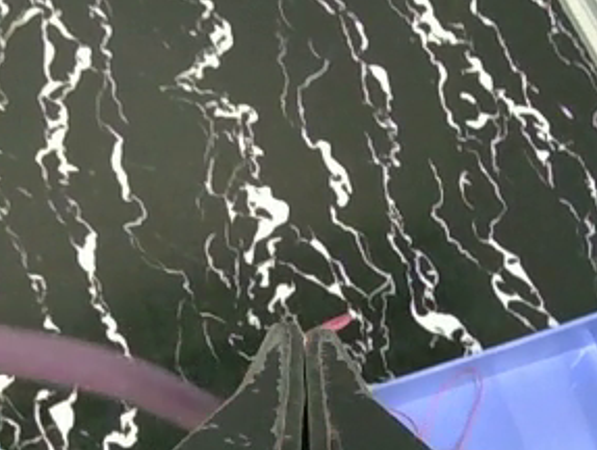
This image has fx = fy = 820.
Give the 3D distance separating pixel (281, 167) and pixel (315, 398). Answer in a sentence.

The distance is about 46.9 centimetres.

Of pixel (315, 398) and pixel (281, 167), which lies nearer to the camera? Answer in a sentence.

Pixel (315, 398) is the nearer one.

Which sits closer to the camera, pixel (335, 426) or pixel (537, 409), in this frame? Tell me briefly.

Looks like pixel (335, 426).

